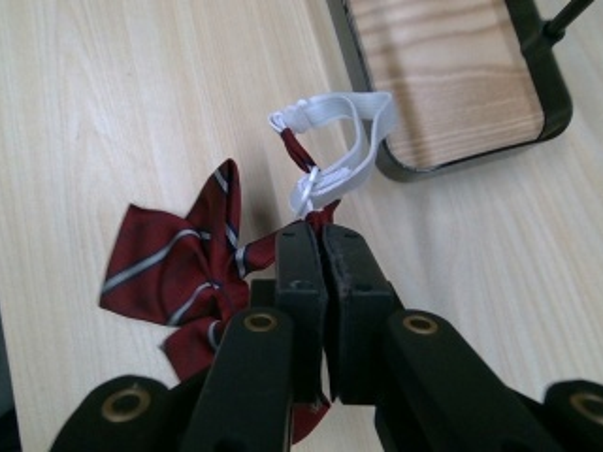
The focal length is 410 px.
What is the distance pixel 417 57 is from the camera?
0.237 metres

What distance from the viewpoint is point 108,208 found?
232mm

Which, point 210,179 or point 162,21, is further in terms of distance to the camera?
point 162,21

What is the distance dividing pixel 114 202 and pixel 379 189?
0.155 metres

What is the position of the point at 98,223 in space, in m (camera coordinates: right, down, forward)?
(-0.118, -0.002, 0.231)

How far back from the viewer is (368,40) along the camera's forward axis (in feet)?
0.780

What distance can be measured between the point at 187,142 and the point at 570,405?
22.1 cm

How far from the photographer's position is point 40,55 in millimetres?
240

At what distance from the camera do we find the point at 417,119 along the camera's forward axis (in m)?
0.234

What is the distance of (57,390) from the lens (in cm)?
22.1

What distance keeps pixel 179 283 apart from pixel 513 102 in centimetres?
21.0

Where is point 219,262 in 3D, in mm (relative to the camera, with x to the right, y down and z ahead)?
(-43, 19, 209)

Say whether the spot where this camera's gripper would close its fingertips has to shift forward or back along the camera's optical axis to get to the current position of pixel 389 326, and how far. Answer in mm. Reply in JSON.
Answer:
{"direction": "back", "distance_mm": 41}

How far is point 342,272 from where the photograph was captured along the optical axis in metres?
0.084

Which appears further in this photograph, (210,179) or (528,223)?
(528,223)

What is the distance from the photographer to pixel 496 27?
0.239 m

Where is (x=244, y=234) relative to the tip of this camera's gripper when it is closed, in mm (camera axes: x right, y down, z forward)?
(-35, -2, 121)

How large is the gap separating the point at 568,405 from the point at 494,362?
19.8 centimetres

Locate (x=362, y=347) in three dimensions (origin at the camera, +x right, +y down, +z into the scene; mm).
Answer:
(11, 22, 76)

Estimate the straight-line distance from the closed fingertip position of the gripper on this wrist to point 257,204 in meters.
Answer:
0.127

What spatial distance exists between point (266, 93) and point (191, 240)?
0.098 m

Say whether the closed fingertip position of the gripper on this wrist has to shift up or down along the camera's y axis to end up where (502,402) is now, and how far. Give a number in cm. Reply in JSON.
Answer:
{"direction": "down", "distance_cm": 1.6}

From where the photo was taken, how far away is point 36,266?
8.95 inches

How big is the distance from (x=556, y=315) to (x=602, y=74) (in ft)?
0.472
